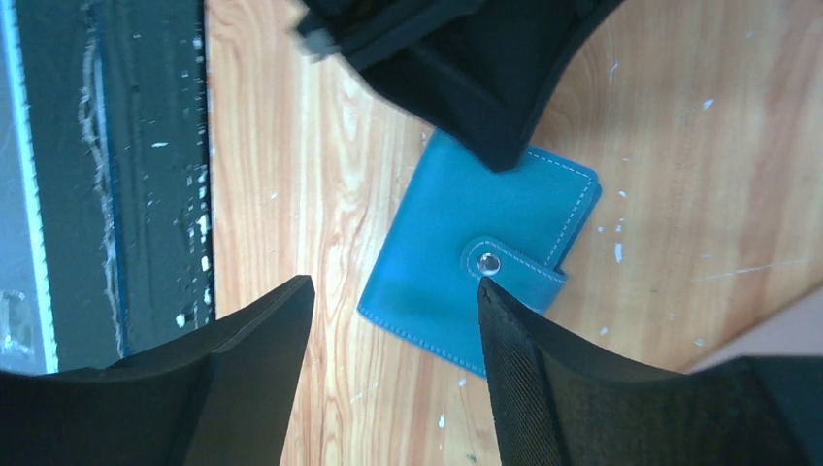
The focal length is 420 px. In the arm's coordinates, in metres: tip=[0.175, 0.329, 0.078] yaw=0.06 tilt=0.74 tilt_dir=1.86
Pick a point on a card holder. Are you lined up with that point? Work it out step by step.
Card holder: pixel (487, 223)
Where the gripper would land if lowered straight down: (413, 261)
Offset right in the image: about 0.033 m
Offset up in the image: about 0.019 m
Image right, in the arm's axes = (cos(yaw), sin(yaw)) = (cos(0.06), sin(0.06)) = (0.998, 0.060)
Image up, in the arm's axes = (-sin(yaw), cos(yaw)) = (-0.060, 0.998)
Move = offset right * image right + offset up * image up = 0.033 * (0.998, 0.060) + 0.019 * (-0.060, 0.998) = (0.032, 0.021) m
New position = tip + move = (0.175, 0.329) + (0.032, 0.021) = (0.207, 0.350) m
Length of the move = sqrt(0.032^2 + 0.021^2) = 0.038 m
Lined up (within 0.02 m)? 0.038 >= 0.02, so no
